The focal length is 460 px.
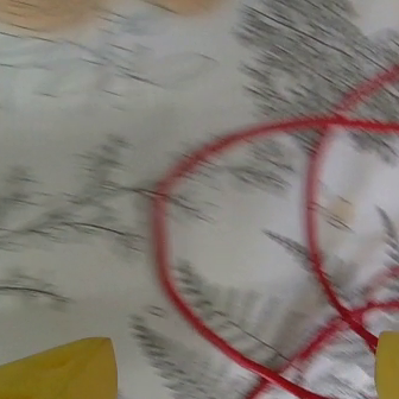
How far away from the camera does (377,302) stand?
154 mm

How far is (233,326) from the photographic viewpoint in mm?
139

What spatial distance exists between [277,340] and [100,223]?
2.55 inches

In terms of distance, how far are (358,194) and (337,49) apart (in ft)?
0.16

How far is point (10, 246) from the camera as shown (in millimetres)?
123

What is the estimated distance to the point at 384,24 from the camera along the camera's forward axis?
15.9 cm

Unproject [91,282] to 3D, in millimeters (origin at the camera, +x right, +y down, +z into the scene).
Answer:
(-29, 23, 129)

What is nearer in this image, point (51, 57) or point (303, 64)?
point (51, 57)

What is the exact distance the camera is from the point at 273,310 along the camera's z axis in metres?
0.14

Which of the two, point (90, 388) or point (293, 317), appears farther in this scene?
point (293, 317)

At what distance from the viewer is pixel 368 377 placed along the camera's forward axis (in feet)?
0.50

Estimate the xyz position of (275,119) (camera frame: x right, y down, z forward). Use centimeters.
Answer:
(2.5, -2.6, 14.6)

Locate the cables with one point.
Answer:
(310, 223)

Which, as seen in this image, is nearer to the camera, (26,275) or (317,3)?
(26,275)

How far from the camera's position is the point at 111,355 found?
0.10m

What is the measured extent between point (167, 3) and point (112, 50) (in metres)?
0.02

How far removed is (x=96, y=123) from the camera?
13.0cm

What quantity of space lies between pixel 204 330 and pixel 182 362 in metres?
0.01
